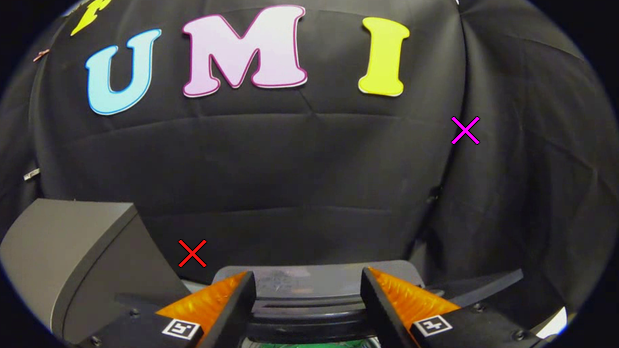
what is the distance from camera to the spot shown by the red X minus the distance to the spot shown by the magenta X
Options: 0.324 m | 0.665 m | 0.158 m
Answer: 0.158 m
